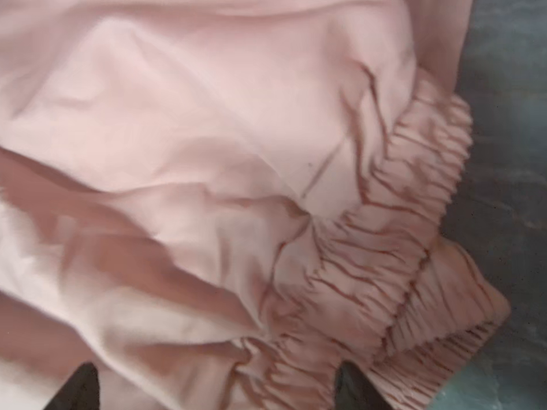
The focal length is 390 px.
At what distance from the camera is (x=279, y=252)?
139mm

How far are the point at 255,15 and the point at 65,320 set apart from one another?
0.431 ft

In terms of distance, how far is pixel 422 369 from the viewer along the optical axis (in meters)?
0.15

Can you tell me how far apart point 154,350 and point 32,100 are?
125mm

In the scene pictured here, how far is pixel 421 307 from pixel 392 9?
0.297ft

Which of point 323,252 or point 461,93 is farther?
point 461,93

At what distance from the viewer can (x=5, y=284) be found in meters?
0.15

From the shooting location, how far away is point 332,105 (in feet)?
0.40

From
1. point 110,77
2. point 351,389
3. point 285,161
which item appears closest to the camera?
point 351,389

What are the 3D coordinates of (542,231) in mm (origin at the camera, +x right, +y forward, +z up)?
(99, 167, -8)

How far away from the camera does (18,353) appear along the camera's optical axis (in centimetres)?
14.2

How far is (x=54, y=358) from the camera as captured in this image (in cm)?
14.2

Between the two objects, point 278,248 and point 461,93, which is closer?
point 278,248

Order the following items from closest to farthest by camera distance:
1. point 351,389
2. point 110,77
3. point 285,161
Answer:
point 351,389, point 285,161, point 110,77

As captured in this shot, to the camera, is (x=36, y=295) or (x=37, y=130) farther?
(x=37, y=130)

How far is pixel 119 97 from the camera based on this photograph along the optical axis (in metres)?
0.15

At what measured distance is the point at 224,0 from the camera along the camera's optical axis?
0.14m

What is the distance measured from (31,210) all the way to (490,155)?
0.19 meters

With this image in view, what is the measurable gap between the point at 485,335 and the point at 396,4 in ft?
0.35

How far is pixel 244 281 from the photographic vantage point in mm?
140

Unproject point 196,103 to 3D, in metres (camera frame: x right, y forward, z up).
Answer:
(-0.030, 0.146, 0.037)

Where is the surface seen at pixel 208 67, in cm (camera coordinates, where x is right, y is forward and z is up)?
(-2.3, 12.9, 4.5)

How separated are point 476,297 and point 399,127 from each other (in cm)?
5.7
